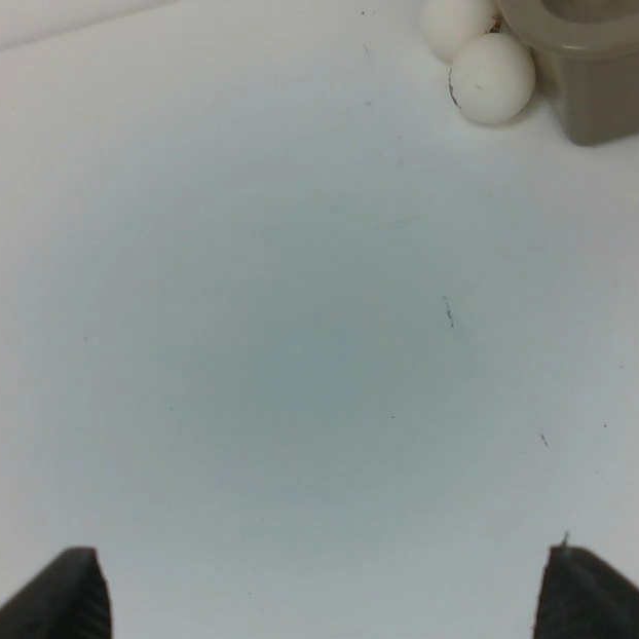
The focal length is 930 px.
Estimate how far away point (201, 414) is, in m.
0.39
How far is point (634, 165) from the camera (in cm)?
42.2
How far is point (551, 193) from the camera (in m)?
0.42
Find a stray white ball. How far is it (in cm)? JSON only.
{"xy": [490, 78], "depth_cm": 41.9}
